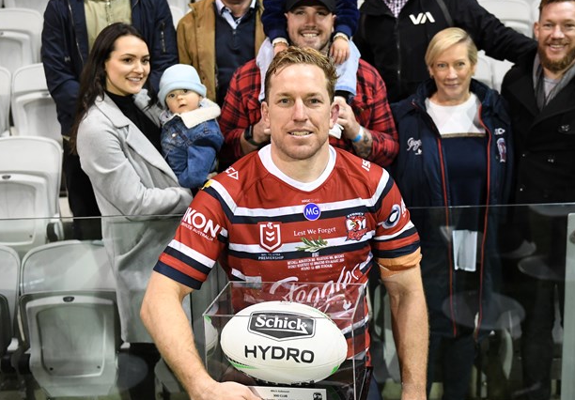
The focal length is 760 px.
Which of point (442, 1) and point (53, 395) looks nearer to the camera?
point (53, 395)

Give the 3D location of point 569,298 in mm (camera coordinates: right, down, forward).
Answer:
(992, 345, 2652)

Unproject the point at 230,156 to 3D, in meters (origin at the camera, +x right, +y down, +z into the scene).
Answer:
(-0.23, -0.17, 3.03)

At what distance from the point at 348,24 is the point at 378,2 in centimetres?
39

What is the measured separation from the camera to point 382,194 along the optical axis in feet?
6.62

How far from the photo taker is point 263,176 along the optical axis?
198 cm

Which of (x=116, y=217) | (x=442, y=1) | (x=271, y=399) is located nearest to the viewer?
(x=271, y=399)

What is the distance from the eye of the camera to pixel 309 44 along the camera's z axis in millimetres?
2903

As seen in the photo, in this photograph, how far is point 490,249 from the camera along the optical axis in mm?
2583

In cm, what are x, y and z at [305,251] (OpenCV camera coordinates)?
(5, 13, 196)

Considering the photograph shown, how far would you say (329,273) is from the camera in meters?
1.98

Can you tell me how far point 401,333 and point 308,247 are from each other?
0.38 m

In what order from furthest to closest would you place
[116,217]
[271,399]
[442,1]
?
[442,1] → [116,217] → [271,399]

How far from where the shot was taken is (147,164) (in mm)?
2705

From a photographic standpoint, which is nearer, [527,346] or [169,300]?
[169,300]

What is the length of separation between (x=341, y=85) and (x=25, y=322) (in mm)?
1389

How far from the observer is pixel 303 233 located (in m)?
1.96

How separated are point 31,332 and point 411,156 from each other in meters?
1.50

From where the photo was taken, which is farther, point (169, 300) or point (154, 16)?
point (154, 16)

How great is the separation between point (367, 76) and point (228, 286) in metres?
1.28

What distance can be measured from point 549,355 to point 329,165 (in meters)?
1.28

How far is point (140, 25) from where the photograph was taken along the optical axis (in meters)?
3.39

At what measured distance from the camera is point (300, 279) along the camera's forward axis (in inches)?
77.8
